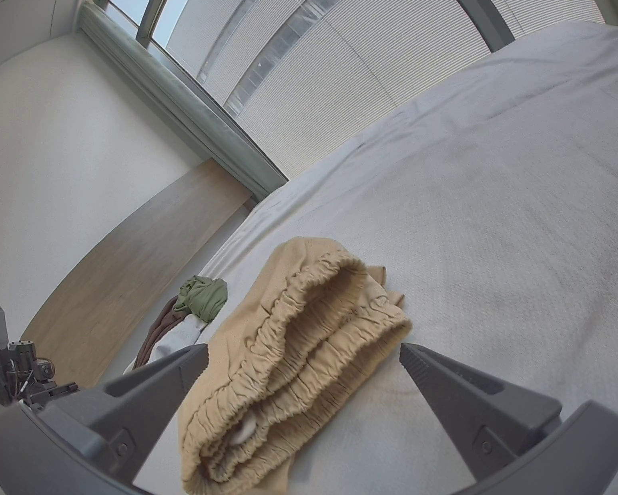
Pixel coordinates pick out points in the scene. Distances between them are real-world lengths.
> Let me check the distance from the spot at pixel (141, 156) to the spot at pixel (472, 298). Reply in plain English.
In the real scene, the spot at pixel (141, 156) and the spot at pixel (472, 298) are separated by 153.3 cm, point to point.
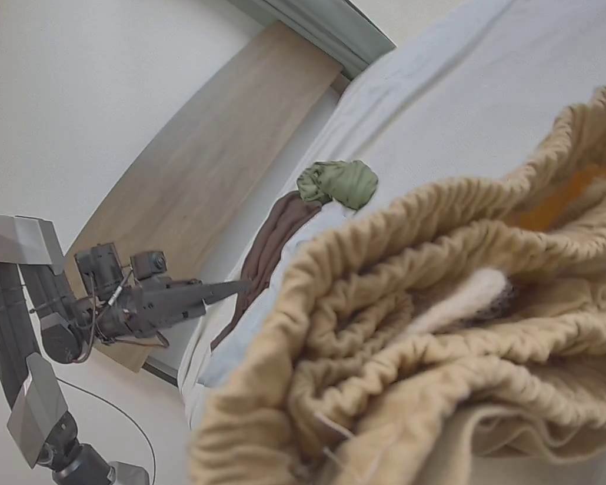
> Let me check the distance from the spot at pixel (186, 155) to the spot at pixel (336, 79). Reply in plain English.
In the real scene, the spot at pixel (186, 155) and the spot at pixel (336, 79) are separated by 79.8 cm, point to point.
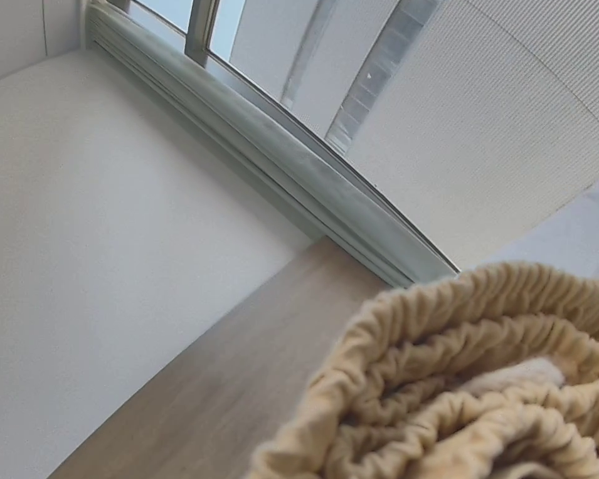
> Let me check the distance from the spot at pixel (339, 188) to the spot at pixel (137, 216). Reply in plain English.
In the real scene, the spot at pixel (339, 188) and the spot at pixel (137, 216) are separated by 79.1 cm, point to point.
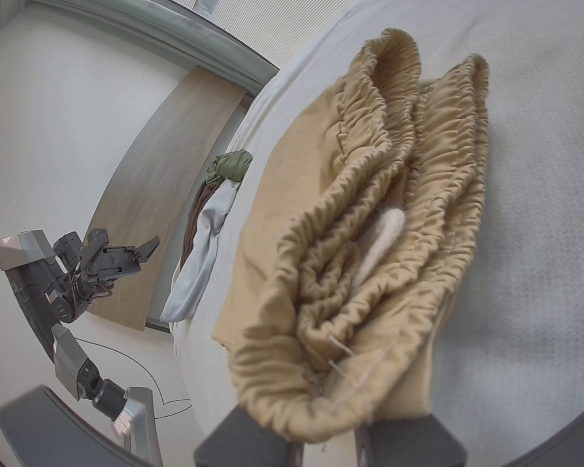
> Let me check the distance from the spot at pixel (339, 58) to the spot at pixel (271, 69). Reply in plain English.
In the real scene, the spot at pixel (339, 58) and the spot at pixel (271, 69) are separated by 107.2 cm, point to point.
